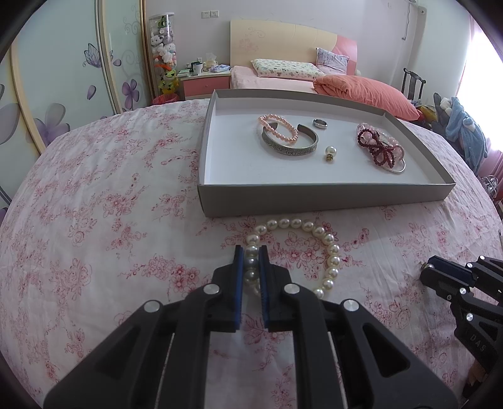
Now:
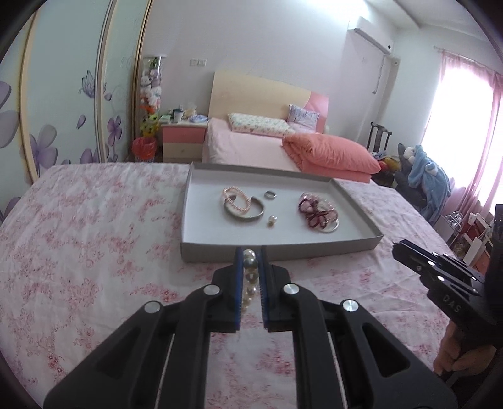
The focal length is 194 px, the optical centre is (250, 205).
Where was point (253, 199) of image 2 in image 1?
[300, 127]
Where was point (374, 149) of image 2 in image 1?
[409, 97]
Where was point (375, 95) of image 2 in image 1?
[405, 42]
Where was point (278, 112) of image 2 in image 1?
[305, 57]
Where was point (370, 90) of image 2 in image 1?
[399, 36]
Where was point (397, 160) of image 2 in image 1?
[433, 110]
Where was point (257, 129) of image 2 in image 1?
[285, 73]
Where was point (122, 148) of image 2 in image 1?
hidden
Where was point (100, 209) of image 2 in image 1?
[99, 164]
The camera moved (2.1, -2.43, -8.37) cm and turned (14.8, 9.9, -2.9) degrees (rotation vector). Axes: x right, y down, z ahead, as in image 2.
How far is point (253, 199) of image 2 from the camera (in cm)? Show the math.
Same point in image 1: (300, 127)
Lens distortion: too large to triangulate
Depth ≈ 34.0 cm
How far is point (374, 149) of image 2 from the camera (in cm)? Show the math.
Same point in image 1: (409, 97)
Lens distortion: too large to triangulate
Depth ≈ 226.6 cm
